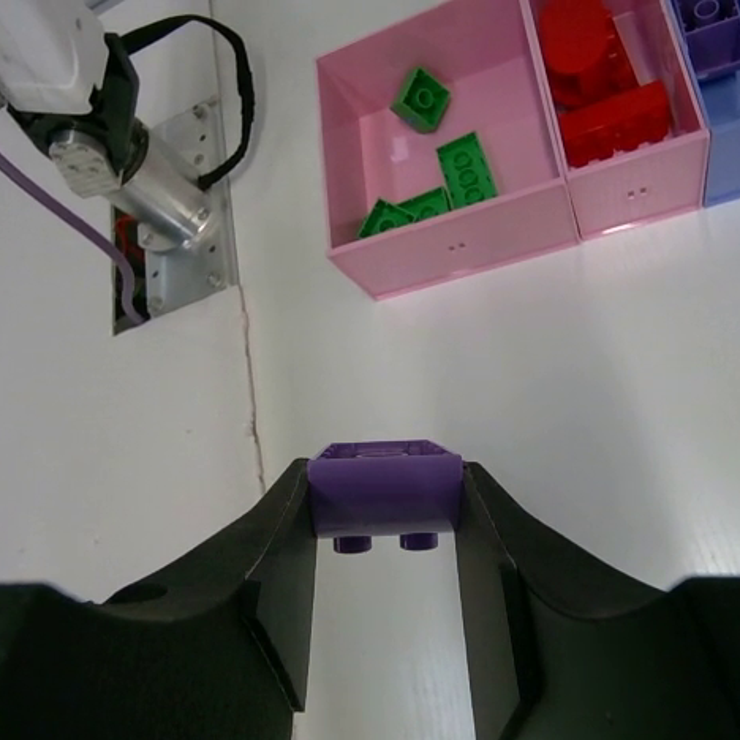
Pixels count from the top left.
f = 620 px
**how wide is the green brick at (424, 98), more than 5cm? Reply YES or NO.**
NO

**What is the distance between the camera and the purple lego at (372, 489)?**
approx. 13.2cm

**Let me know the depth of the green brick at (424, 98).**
approx. 45.8cm

